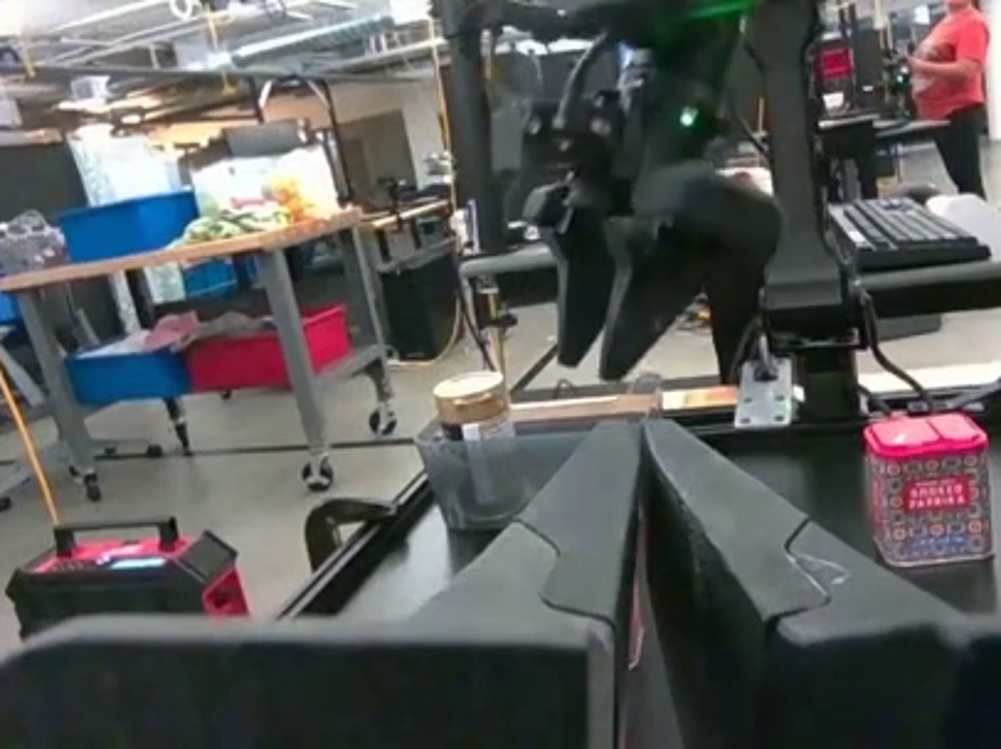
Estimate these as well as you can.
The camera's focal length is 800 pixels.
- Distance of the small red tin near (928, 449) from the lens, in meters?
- 0.481 m
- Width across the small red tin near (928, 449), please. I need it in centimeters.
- 6.7 cm
